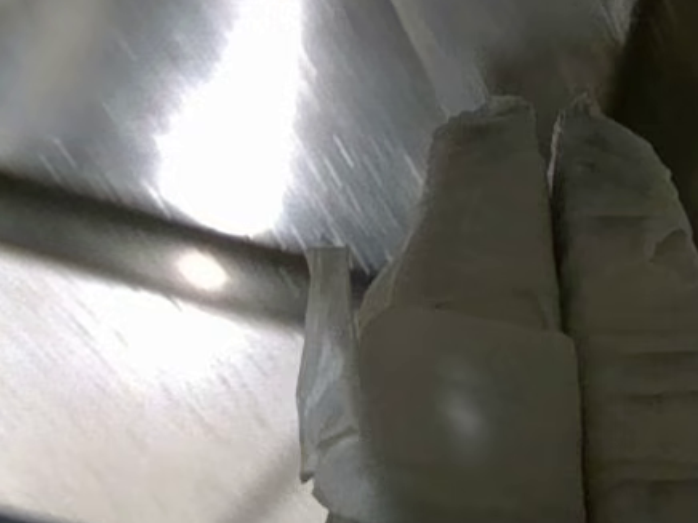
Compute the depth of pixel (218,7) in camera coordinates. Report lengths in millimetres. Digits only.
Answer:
639
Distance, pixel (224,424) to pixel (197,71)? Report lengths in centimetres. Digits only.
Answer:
28.2
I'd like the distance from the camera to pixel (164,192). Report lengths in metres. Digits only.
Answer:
0.638
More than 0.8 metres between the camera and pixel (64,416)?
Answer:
No.
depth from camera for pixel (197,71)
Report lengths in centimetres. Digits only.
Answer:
63.9
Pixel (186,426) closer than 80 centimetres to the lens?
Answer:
Yes.
